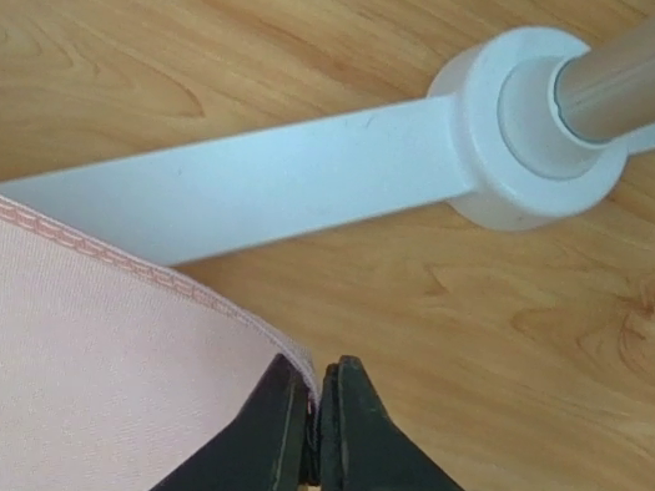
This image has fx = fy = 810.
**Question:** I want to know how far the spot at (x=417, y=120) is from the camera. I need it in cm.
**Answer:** About 22.6 cm.

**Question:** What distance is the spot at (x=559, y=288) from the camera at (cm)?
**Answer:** About 26.1 cm.

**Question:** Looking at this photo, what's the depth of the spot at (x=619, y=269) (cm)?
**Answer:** About 26.9 cm.

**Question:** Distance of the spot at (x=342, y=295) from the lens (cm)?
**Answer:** About 23.8 cm.

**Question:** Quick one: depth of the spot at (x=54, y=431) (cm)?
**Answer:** About 20.1 cm.

